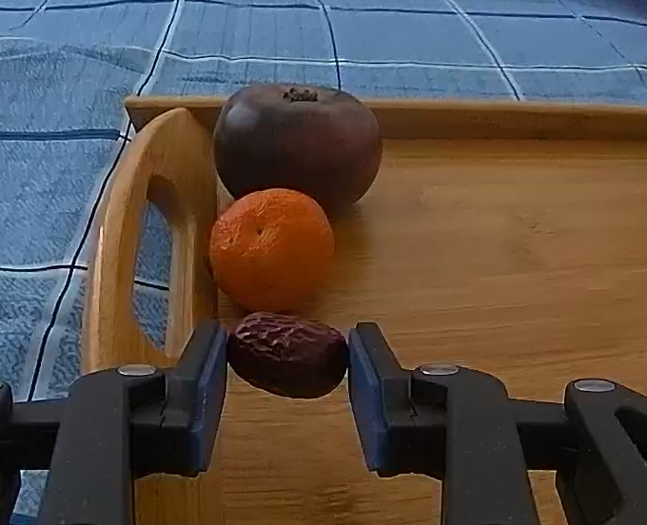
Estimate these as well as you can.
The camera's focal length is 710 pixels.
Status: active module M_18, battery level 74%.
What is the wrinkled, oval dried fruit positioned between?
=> The two gripper jaws
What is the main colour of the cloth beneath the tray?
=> Blue
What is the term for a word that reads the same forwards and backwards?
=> A palindrome
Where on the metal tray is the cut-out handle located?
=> The tray is wooden, not metal; its handle is on the left side.
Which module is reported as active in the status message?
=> M_18
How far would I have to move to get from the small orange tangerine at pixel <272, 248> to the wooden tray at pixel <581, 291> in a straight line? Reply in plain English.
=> I get 11.5 centimetres.
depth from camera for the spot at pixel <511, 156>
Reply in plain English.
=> 32.3 centimetres from the camera.
